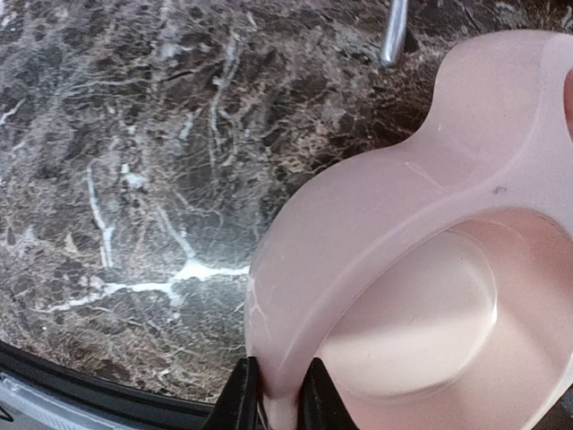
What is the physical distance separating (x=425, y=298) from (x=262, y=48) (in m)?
0.156

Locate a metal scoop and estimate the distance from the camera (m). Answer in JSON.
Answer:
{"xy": [394, 31], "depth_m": 0.124}

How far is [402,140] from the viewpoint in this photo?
0.489 ft

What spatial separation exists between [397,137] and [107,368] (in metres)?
0.274

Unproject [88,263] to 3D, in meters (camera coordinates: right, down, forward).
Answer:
(-0.137, 0.034, 0.190)

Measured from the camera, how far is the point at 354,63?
145mm

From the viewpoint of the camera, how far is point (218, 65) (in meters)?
0.154

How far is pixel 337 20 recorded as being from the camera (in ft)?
0.462

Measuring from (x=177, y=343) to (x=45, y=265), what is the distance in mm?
130

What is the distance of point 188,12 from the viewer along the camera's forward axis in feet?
0.489

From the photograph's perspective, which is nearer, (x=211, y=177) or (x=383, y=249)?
(x=383, y=249)

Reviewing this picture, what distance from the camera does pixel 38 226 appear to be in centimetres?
19.2

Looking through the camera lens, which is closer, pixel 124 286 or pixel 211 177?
pixel 211 177

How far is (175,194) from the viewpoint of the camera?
0.171 metres

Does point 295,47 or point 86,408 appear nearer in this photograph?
point 295,47

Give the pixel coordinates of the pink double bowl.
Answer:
[376, 207]

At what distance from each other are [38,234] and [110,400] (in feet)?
0.534

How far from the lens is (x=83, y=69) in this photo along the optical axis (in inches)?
6.43

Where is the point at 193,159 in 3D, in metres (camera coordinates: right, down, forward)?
(-0.047, -0.032, 0.166)
